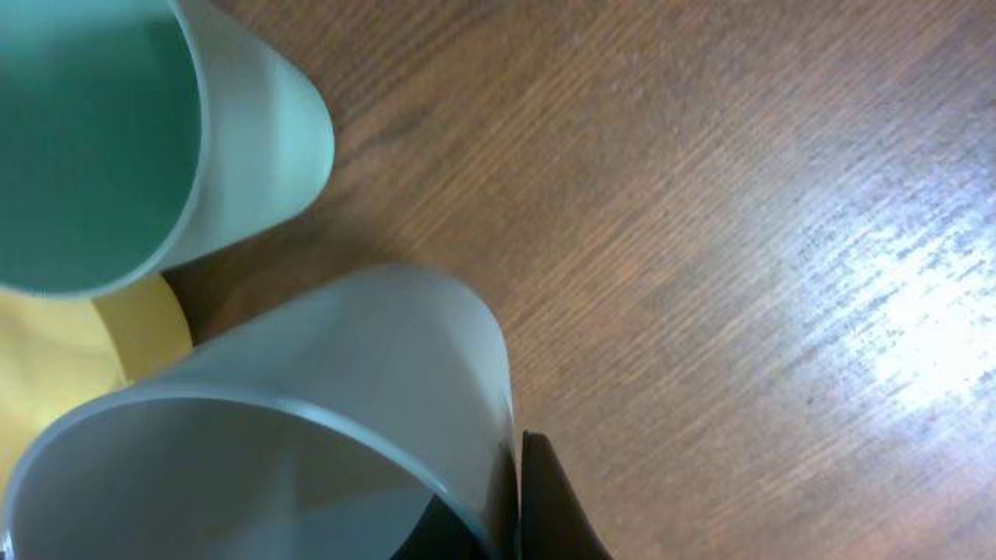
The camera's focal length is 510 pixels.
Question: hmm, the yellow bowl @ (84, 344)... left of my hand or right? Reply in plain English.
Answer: The yellow bowl @ (84, 344) is positioned to the gripper's left.

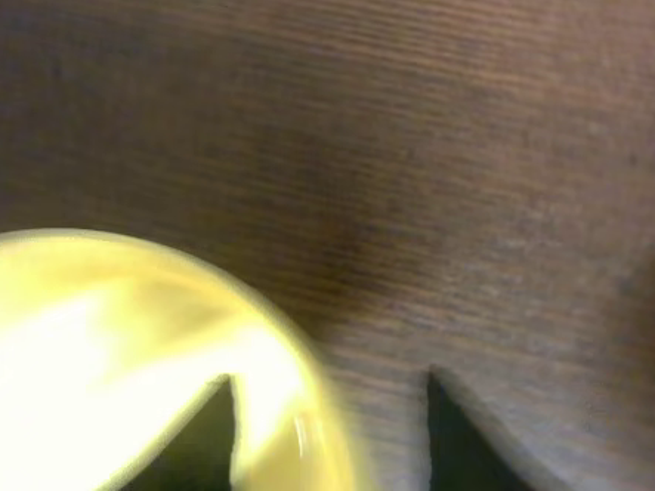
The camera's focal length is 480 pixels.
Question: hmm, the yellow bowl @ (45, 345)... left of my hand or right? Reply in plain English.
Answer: The yellow bowl @ (45, 345) is positioned to the gripper's left.

